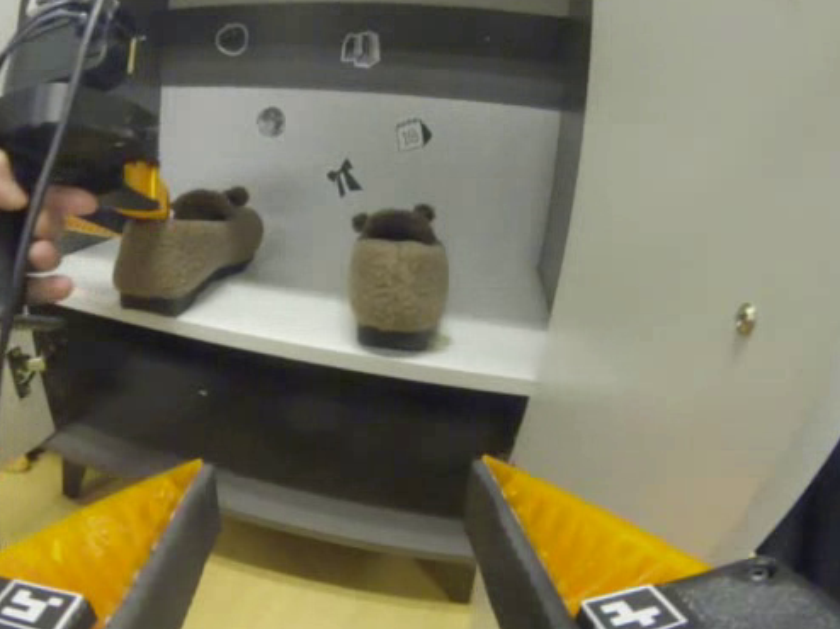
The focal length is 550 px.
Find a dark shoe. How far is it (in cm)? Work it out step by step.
Pixel: (397, 269)
Edges: (351, 277), (448, 277)
Span in the image = 448 - 351 = 97 px
Physical span: about 6.9 cm
Depth = focal length * physical span / span in the image = 550 * 6.9 / 97 = 39.1 cm
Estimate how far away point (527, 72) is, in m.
0.54
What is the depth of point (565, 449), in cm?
26.0
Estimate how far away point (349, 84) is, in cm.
60.0
